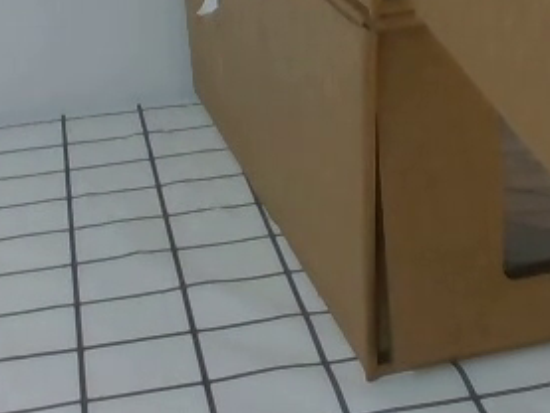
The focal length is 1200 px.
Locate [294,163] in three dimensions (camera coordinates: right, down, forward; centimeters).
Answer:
(0.8, -1.8, 49.5)

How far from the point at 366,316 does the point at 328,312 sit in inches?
2.08

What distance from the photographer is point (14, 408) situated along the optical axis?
0.438m

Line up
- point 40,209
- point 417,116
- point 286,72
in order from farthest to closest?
point 40,209 → point 286,72 → point 417,116

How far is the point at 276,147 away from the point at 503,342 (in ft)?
0.433

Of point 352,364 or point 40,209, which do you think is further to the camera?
point 40,209

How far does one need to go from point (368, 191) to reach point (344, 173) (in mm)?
19

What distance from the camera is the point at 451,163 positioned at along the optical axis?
1.358 ft

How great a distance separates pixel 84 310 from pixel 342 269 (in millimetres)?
118

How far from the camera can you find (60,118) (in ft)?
2.286

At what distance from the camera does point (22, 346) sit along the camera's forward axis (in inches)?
18.79

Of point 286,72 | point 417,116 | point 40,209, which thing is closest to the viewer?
point 417,116

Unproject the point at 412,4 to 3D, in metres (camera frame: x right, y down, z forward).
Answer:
(0.043, -0.063, 0.378)

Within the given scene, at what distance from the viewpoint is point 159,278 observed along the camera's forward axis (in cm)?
52.3

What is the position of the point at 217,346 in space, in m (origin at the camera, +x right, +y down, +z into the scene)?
(-0.023, 0.055, 0.470)

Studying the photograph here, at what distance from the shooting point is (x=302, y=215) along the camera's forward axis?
1.623 ft

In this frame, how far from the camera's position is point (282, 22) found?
47.6cm

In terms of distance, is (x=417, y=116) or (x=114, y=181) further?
(x=114, y=181)

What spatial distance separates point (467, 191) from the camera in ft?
1.380

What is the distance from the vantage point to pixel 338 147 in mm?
432

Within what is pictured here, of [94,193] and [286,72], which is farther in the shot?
[94,193]

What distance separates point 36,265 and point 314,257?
13.5 cm

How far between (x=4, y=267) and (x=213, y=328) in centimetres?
11.5
